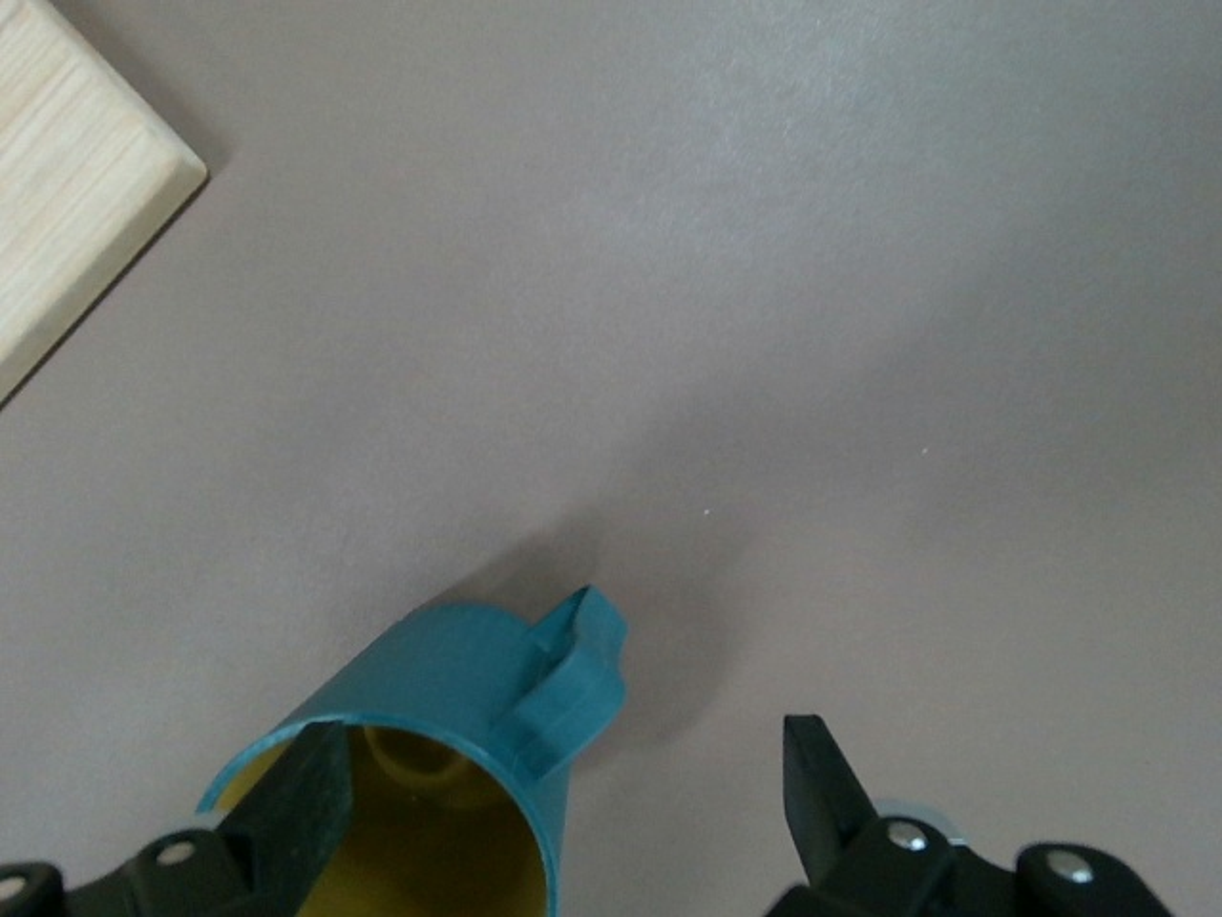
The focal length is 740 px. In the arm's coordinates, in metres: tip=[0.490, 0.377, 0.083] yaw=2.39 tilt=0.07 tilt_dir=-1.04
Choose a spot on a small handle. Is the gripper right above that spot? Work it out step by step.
Small handle: pixel (562, 715)
Going straight down, the gripper lands at: (567, 730)
Offset right in the image: about -0.001 m
Offset up in the image: about 0.003 m
Image right, in the arm's axes = (cos(yaw), sin(yaw)) = (cos(2.39), sin(2.39)) = (-0.731, 0.683)
Image up, in the arm's axes = (-sin(yaw), cos(yaw)) = (-0.683, -0.731)
Move = offset right * image right + offset up * image up = -0.001 * (-0.731, 0.683) + 0.003 * (-0.683, -0.731) = (-0.001, -0.003) m
Target = tip + move = (0.490, 0.377) + (-0.001, -0.003) = (0.489, 0.374) m
Distance to move = sqrt((-0.001)^2 + (-0.003)^2) = 0.003 m
Lined up (within 0.02 m)? 0.003 < 0.02, so yes
